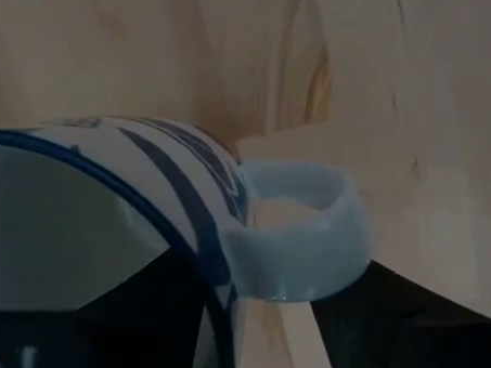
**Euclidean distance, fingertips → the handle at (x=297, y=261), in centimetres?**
It measures 2.6 centimetres.

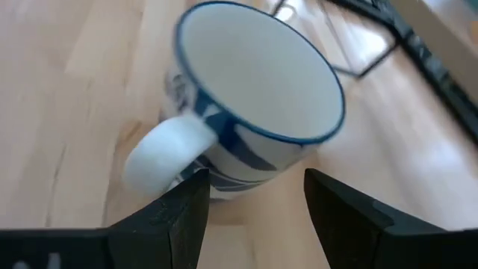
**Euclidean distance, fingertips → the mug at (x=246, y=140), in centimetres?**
It measures 2.3 centimetres.

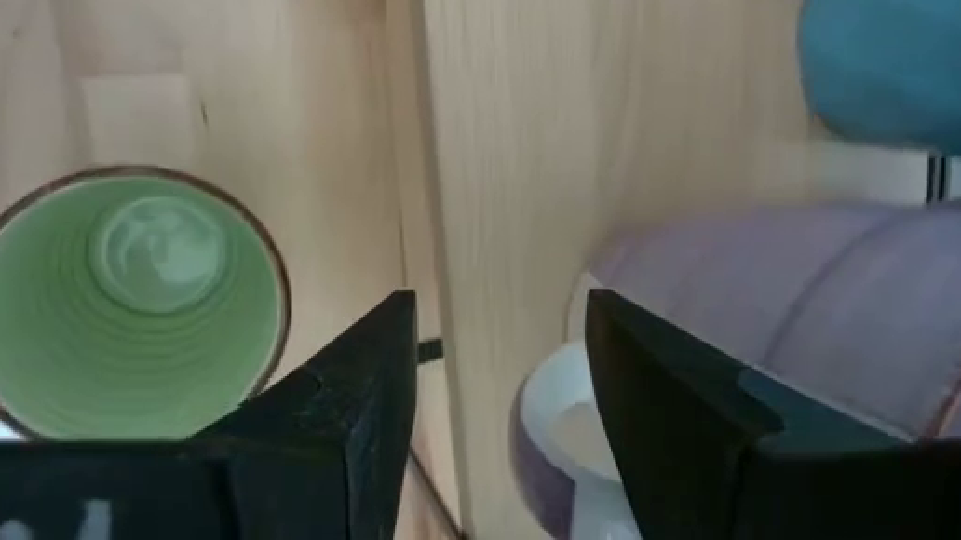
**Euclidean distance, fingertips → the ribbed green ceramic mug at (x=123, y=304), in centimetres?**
It measures 21.2 centimetres.

